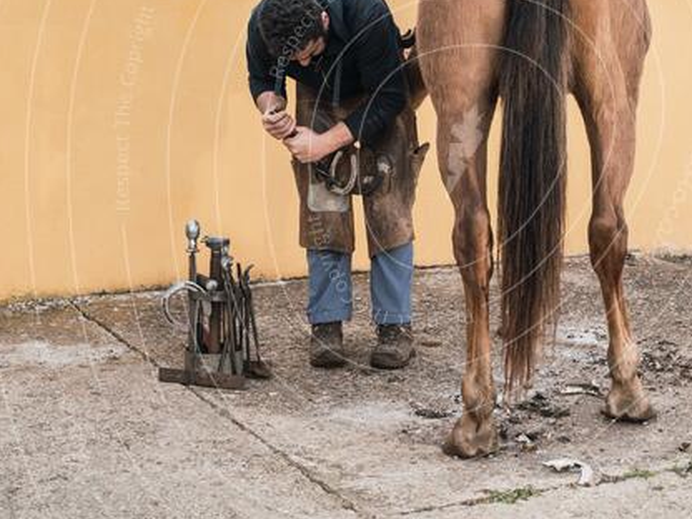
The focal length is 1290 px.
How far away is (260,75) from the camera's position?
437cm

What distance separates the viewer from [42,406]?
13.8 feet

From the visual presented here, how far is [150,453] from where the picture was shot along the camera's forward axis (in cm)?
371

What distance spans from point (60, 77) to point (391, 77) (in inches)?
70.6

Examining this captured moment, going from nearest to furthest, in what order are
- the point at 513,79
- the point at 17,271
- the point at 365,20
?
the point at 513,79 < the point at 365,20 < the point at 17,271

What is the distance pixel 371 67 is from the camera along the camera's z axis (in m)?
4.24

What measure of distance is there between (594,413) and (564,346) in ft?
2.64

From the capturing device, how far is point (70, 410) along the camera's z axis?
415 centimetres

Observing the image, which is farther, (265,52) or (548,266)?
(265,52)

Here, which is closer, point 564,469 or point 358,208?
point 564,469

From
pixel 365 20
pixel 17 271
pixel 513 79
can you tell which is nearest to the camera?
pixel 513 79

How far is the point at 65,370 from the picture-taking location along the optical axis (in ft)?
15.1

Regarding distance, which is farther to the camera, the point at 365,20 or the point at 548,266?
the point at 365,20

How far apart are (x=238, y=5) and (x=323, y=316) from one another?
169 cm

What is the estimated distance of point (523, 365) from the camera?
11.6 feet

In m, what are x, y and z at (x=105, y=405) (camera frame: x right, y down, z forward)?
(-0.75, 0.46, 4.17)

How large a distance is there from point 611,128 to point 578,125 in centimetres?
260

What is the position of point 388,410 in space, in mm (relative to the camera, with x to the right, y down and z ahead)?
(136, 476, 4107)

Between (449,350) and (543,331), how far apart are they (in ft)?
4.26

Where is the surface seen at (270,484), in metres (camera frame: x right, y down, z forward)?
(-0.19, 0.59, 3.42)

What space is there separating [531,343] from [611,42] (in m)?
0.90

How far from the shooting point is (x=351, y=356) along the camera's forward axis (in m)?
4.73

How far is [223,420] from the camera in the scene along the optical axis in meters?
4.01
